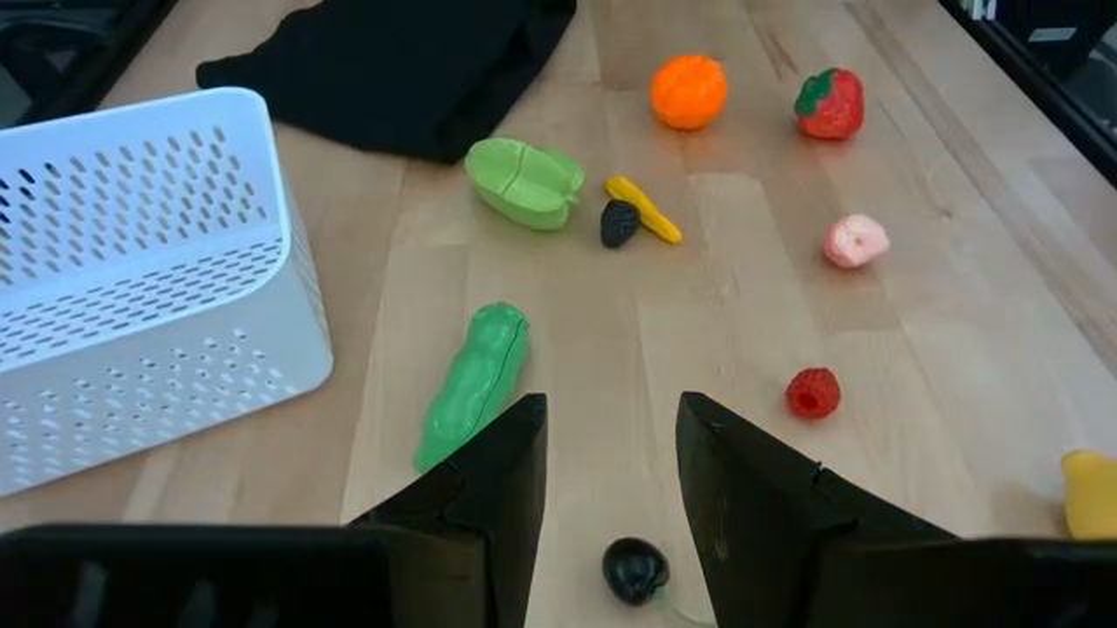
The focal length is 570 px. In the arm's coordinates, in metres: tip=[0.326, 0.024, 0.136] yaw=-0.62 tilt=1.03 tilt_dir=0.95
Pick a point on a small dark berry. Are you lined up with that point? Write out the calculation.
Small dark berry: pixel (622, 215)
Spot straight below the gripper: (594, 598)
Gap right in the image ≈ 0.022 m
Gap up in the image ≈ 0.199 m
Image right, in the arm's axes = (cos(yaw), sin(yaw)) = (cos(-0.62), sin(-0.62)) = (0.814, -0.581)
Image up, in the arm's axes = (-sin(yaw), cos(yaw)) = (0.581, 0.814)
Move = gap right × image right + gap up × image up = 0.022 × (0.814, -0.581) + 0.199 × (0.581, 0.814) = (0.134, 0.149) m
New position = tip + move = (0.326, 0.024) + (0.134, 0.149) = (0.460, 0.173) m
Distance to move = √(0.134² + 0.149²) = 0.200 m
Lined up (within 0.02 m)? 0.200 ≥ 0.02, so no
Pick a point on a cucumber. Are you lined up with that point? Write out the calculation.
Cucumber: pixel (472, 400)
Spot straight below the gripper: (594, 598)
Gap right in the image ≈ -0.051 m
Gap up in the image ≈ 0.072 m
Image right, in the arm's axes = (cos(yaw), sin(yaw)) = (cos(-0.62), sin(-0.62)) = (0.814, -0.581)
Image up, in the arm's axes = (-sin(yaw), cos(yaw)) = (0.581, 0.814)
Move = gap right × image right + gap up × image up = -0.051 × (0.814, -0.581) + 0.072 × (0.581, 0.814) = (0.000, 0.088) m
New position = tip + move = (0.326, 0.024) + (0.000, 0.088) = (0.326, 0.112) m
Distance to move = √(0.000² + 0.088²) = 0.088 m
Lined up (within 0.02 m)? 0.088 ≥ 0.02, so no
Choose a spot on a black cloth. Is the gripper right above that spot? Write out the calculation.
Black cloth: pixel (397, 75)
Spot straight below the gripper: (594, 598)
Gap right in the image ≈ -0.133 m
Gap up in the image ≈ 0.343 m
Image right, in the arm's axes = (cos(yaw), sin(yaw)) = (cos(-0.62), sin(-0.62)) = (0.814, -0.581)
Image up, in the arm's axes = (-sin(yaw), cos(yaw)) = (0.581, 0.814)
Move = gap right × image right + gap up × image up = -0.133 × (0.814, -0.581) + 0.343 × (0.581, 0.814) = (0.091, 0.356) m
New position = tip + move = (0.326, 0.024) + (0.091, 0.356) = (0.417, 0.380) m
Distance to move = √(0.091² + 0.356²) = 0.367 m
Lined up (within 0.02 m)? 0.367 ≥ 0.02, so no
